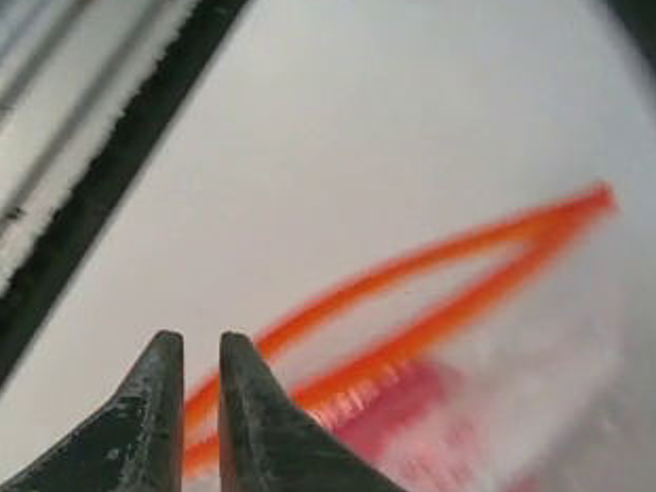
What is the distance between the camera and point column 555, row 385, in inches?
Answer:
14.7in
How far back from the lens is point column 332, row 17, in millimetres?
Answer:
407mm
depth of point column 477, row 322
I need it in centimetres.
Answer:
37.2cm
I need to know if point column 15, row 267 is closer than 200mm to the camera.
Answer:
no
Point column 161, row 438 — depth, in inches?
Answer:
3.7in
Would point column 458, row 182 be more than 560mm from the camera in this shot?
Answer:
no
